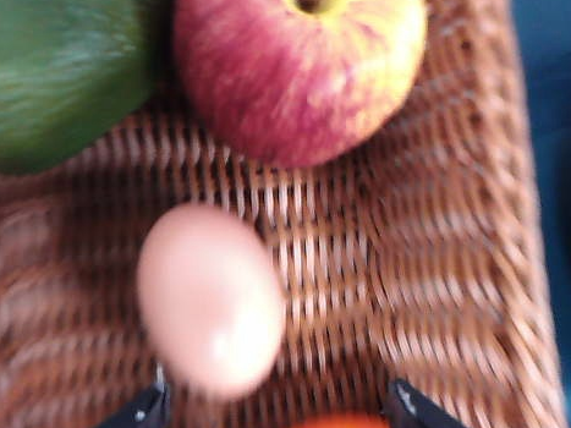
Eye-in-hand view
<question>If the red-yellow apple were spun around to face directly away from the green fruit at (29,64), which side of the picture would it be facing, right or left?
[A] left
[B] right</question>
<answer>[B]</answer>
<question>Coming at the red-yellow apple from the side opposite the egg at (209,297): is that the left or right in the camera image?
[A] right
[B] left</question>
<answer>[A]</answer>
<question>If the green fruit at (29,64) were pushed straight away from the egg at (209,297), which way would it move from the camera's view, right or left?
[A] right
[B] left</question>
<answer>[B]</answer>
